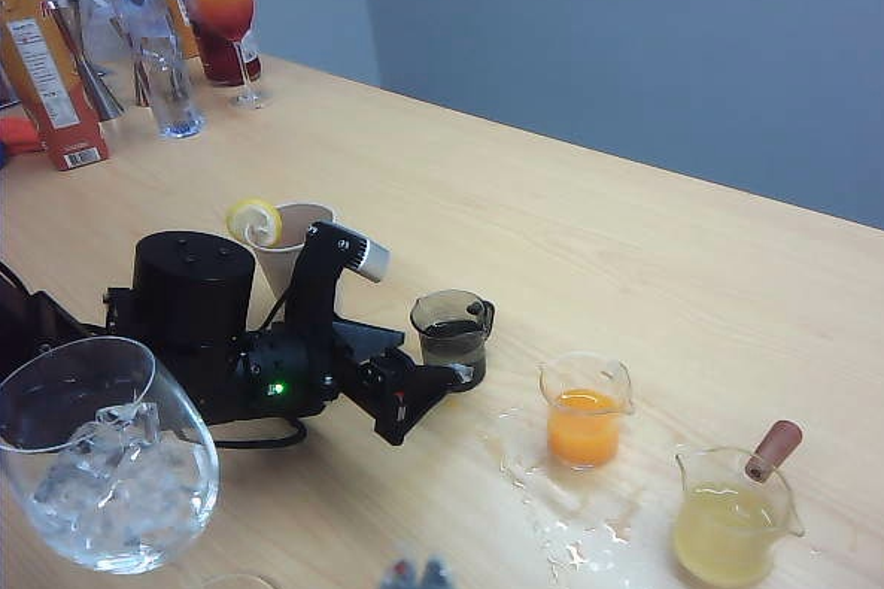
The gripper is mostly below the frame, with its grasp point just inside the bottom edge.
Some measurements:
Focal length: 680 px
Prompt: What side-to-side motion aligns the claw with the measuring cup at (735,513)? Give it in inches.
Response: 6.3 right

Prompt: how far do the fingers have to go forward to get to the measuring cup at (735,513)
Give it in inches. Digits only.
Response: 9.2

